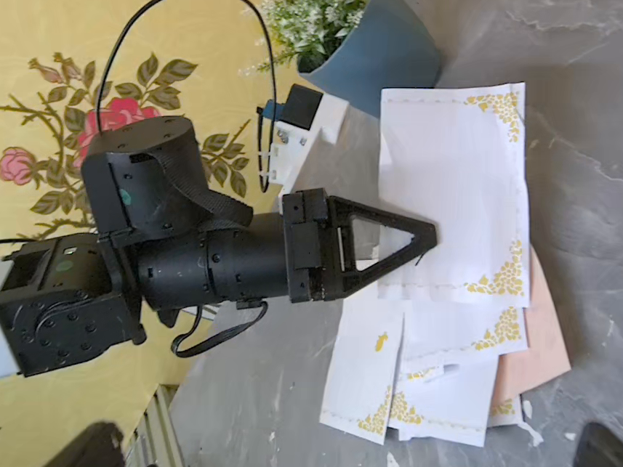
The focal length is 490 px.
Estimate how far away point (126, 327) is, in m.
0.281
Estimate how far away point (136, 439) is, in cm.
73.2
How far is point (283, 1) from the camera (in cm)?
50.2
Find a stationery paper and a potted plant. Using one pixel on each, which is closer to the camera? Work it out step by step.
Stationery paper: pixel (451, 174), depth ~ 31.6 cm
Potted plant: pixel (359, 44), depth ~ 48.0 cm
Depths: 31.6 < 48.0
Closer to the camera: stationery paper
